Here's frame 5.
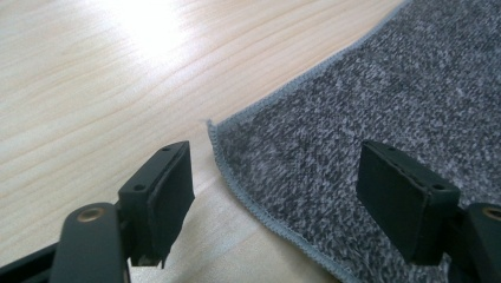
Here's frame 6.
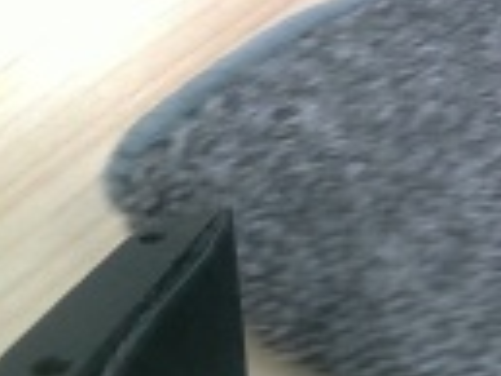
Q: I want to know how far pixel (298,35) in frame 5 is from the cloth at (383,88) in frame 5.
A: 73 mm
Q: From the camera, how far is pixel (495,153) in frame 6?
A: 146 mm
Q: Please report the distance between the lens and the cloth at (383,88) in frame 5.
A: 167 mm
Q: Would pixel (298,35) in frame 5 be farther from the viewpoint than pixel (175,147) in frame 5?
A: Yes
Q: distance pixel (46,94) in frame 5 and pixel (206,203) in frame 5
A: 115 mm
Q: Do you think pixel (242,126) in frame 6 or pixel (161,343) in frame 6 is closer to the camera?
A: Pixel (161,343) in frame 6
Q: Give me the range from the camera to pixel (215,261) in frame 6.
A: 95 mm
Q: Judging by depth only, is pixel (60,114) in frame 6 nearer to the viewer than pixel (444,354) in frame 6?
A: No
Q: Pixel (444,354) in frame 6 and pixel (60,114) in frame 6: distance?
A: 89 mm
